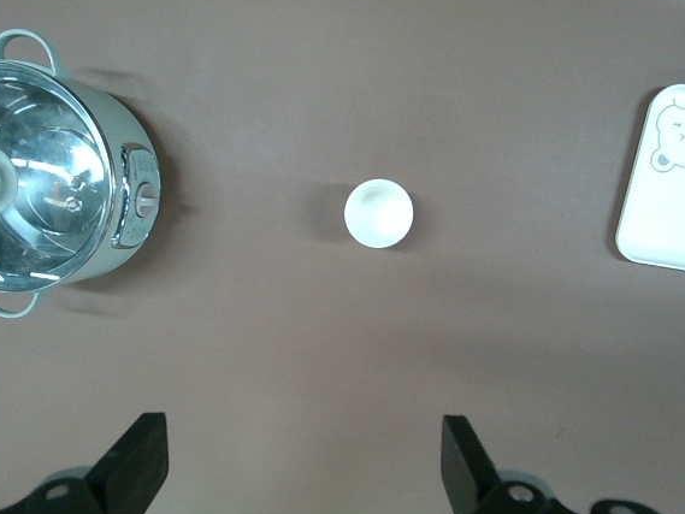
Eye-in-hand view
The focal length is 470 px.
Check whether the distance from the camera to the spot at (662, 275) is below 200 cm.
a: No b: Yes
b

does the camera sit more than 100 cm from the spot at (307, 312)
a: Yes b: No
b

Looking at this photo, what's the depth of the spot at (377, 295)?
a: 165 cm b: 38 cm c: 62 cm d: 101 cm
c

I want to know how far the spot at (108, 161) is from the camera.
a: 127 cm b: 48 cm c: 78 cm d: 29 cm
b

